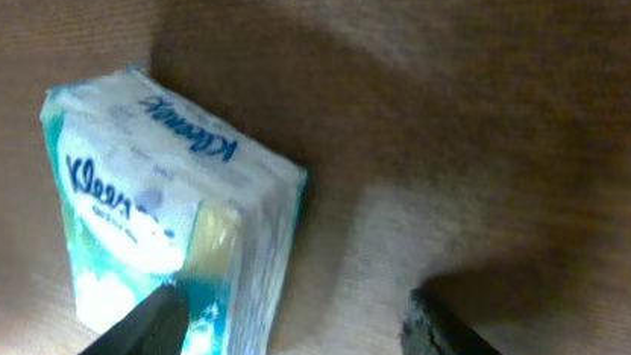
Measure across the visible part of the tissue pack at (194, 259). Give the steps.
Real size ~ 5.7 cm
Edges: (54, 175), (275, 308)
Size in pixels = sqrt((275 - 54)**2 + (308 - 175)**2) = 258 px
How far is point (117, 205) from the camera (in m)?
0.092
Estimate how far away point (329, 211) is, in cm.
10.2
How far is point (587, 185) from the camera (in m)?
0.069
